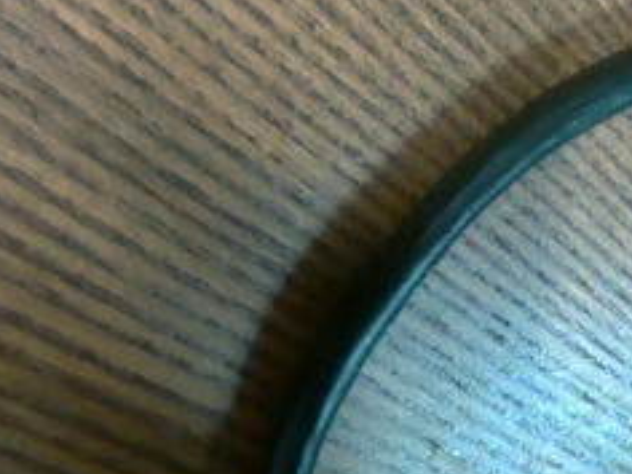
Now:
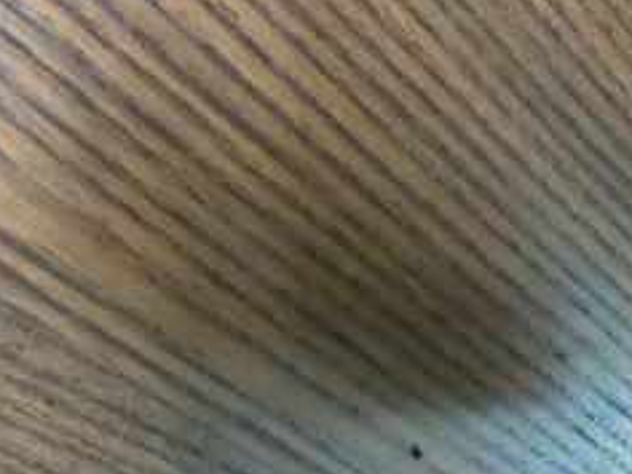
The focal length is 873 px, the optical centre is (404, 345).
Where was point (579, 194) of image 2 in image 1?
[226, 271]
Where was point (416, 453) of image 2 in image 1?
out of view
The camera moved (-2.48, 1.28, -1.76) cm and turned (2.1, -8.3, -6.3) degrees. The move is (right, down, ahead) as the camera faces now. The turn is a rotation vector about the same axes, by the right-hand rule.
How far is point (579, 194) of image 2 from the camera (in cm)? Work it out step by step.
Same point in image 1: (226, 271)
Lens distortion: small
Corrected for the turn = (226, 271) rotated by (-2.1, 8.3, 6.3) degrees = (362, 292)
Disparity in x = 362 - 579 = -217 px
Pixels from centre = 362 - 404 = -42 px
Depth = (focal length * move right - pixels from centre * move ahead) / disparity = (873 * (-2.48) - (-42) * (-1.76)) / (-217) = (-2165.04 - 73.92) / (-217) = -2238.96 / (-217) = 10.3 cm
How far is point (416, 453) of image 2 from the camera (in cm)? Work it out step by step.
Same point in image 1: out of view, so can't triangulate
Depth ≈ 11.1 cm
